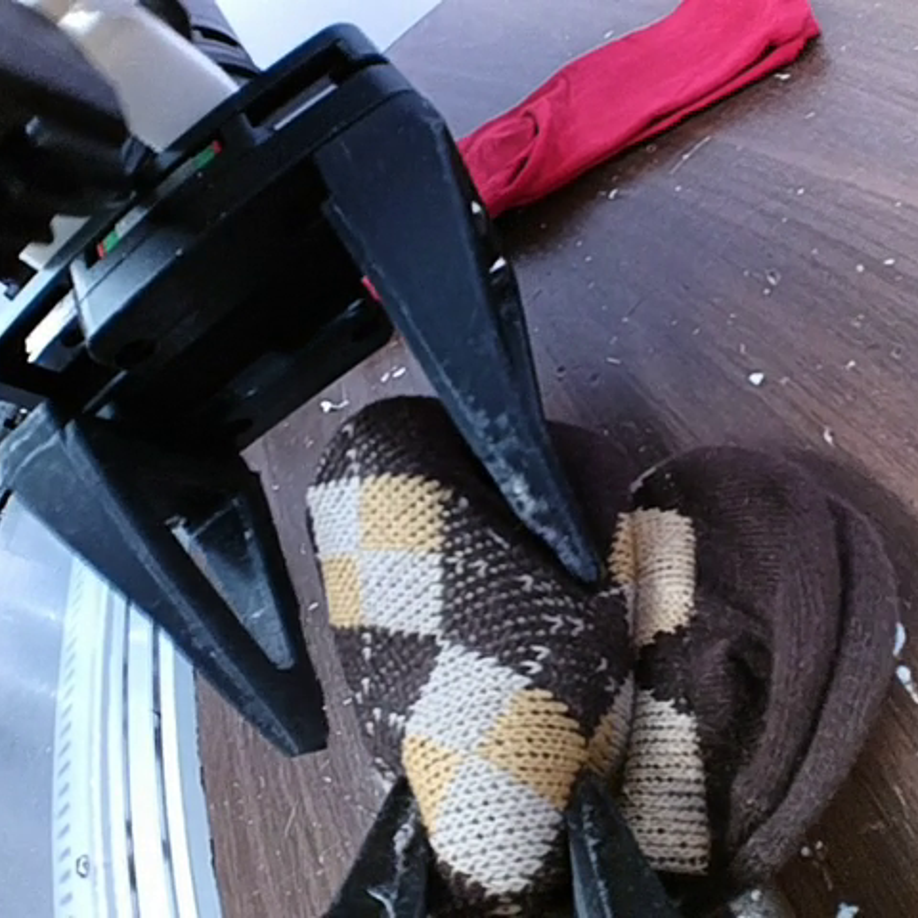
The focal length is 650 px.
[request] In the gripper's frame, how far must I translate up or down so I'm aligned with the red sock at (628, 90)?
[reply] up 4.9 inches
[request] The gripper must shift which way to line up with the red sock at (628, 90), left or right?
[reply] right
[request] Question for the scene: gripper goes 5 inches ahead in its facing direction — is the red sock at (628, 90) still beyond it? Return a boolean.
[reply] true
